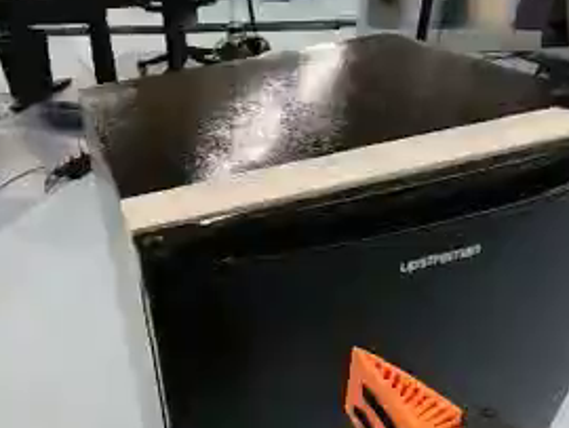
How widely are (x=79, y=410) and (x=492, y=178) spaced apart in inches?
41.90

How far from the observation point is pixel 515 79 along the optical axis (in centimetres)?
61.9

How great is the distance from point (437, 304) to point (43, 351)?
1.167 meters

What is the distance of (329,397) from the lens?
48.3 centimetres

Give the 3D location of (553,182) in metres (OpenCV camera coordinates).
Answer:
(0.204, -0.022, 0.468)

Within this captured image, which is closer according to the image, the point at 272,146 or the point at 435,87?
the point at 272,146

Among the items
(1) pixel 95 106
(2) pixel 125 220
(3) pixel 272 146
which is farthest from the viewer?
(1) pixel 95 106

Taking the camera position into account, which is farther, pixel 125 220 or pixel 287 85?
pixel 287 85

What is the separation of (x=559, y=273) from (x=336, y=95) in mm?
266

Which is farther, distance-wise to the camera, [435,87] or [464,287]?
[435,87]

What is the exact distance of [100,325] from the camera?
1382 mm

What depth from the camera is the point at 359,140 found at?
0.483m

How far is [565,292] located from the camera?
1.788 feet

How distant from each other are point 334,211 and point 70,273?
1.438 metres

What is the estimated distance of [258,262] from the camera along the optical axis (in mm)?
368

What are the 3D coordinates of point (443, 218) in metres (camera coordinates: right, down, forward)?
(0.116, 0.005, 0.430)

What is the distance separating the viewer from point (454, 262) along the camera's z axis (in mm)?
456

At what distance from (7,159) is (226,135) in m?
2.391

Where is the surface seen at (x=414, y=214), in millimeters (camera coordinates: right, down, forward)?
(93, 2, 419)

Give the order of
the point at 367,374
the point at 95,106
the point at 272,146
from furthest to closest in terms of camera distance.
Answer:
the point at 95,106 > the point at 272,146 > the point at 367,374

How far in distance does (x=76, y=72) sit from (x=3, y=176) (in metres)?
1.797

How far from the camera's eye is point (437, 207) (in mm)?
427

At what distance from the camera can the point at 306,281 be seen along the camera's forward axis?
0.395 metres
